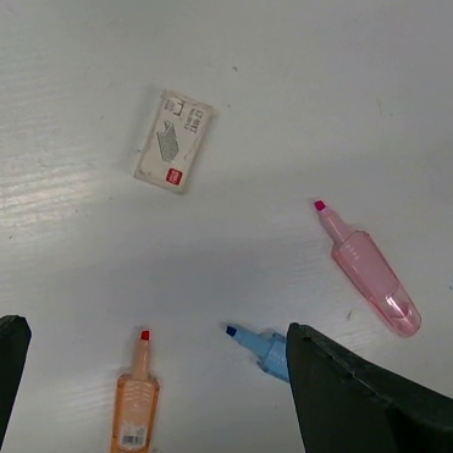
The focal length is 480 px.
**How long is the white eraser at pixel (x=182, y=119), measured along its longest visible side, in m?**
0.053

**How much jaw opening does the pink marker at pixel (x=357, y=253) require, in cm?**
2.6

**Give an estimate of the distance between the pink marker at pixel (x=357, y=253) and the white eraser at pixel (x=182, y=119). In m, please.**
0.143

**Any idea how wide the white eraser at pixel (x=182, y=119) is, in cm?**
2.9

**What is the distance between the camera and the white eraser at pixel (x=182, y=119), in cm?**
28.1

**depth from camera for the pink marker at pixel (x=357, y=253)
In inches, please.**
12.4

